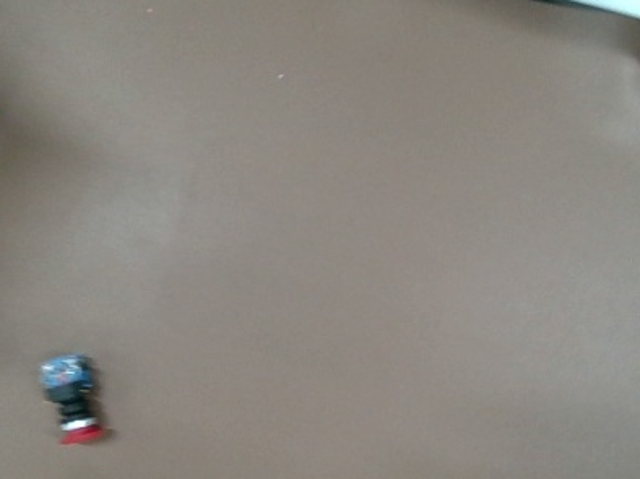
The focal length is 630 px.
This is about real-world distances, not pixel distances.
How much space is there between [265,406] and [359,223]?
18.9 cm

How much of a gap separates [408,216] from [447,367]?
14.2 cm

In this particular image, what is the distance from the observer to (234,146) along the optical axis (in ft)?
1.929

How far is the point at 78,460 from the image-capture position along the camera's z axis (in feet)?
1.839

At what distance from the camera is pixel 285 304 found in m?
0.574

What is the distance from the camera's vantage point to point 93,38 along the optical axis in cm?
59.7

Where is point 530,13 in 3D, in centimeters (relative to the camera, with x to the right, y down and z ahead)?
(19.2, -20.6, 59.9)

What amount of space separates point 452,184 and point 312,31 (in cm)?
19.1

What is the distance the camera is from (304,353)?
57.0 cm

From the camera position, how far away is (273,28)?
0.598 meters

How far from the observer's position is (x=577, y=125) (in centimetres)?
58.9

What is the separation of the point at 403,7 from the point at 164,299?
34.8cm

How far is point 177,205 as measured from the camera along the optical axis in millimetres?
583

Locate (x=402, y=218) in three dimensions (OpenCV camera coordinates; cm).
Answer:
(7.4, -1.8, 58.2)

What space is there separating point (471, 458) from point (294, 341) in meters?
0.193

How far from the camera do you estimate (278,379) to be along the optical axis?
56.8cm

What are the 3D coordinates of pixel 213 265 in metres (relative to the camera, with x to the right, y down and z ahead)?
(-0.098, 0.025, 0.578)

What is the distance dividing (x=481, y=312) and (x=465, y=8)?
0.279m
